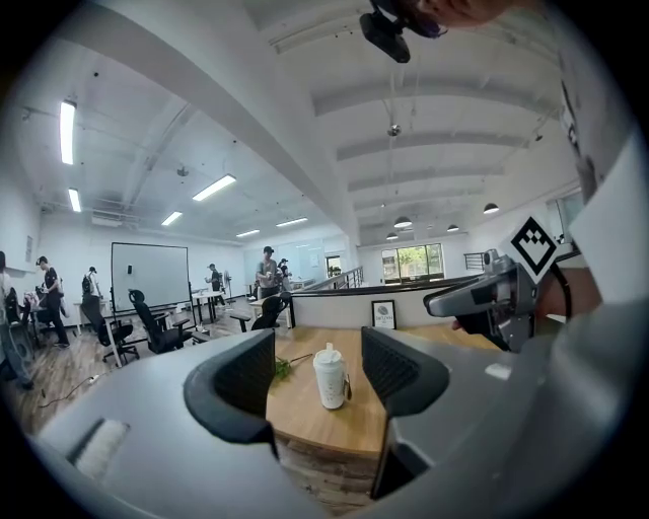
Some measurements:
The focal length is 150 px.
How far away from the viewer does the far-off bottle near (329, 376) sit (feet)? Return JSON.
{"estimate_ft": 1.2}
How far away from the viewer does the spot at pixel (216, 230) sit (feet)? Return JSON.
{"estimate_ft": 18.4}
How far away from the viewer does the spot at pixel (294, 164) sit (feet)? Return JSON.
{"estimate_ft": 4.2}
